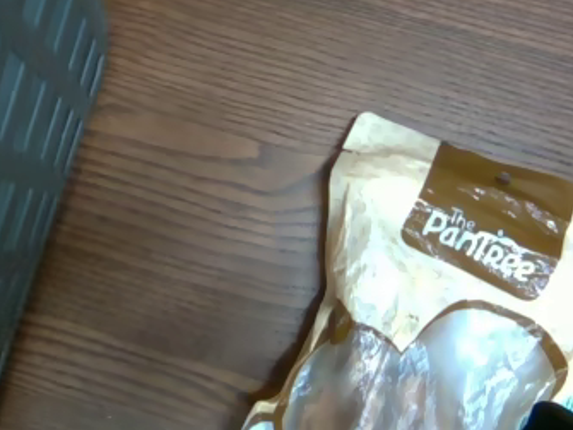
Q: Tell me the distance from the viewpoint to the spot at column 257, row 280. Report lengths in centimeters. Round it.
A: 30
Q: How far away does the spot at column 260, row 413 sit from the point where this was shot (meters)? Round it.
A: 0.28
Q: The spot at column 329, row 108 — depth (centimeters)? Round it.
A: 31
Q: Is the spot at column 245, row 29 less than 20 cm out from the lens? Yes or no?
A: No.
